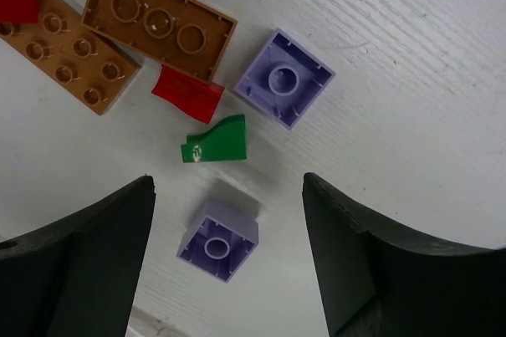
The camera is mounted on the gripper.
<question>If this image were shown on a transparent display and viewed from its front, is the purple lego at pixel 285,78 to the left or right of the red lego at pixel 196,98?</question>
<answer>right</answer>
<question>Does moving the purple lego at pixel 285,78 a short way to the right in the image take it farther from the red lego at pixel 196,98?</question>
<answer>yes</answer>
